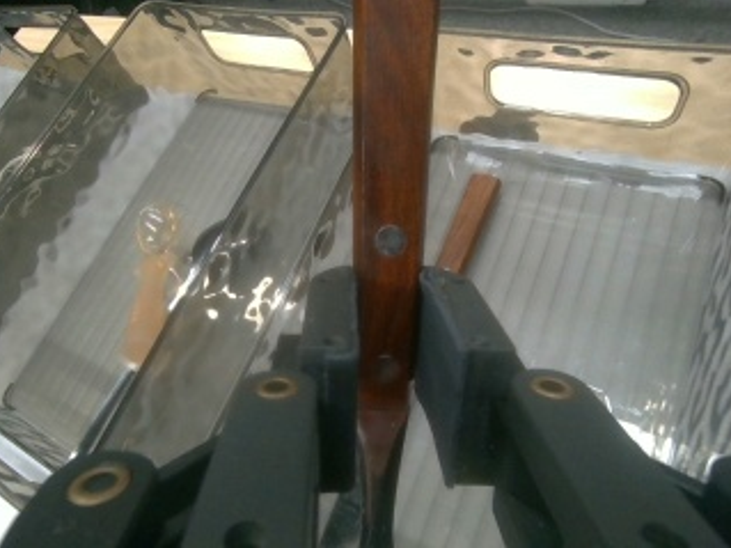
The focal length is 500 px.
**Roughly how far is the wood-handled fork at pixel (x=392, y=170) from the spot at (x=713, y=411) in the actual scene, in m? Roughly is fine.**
roughly 0.16 metres

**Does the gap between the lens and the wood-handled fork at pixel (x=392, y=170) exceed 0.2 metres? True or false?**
false

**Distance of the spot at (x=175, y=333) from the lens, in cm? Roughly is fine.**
roughly 20 centimetres

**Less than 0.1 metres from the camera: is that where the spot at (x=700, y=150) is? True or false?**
false

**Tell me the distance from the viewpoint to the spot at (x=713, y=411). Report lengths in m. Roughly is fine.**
roughly 0.17 metres

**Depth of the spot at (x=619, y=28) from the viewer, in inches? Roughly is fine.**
roughly 44 inches

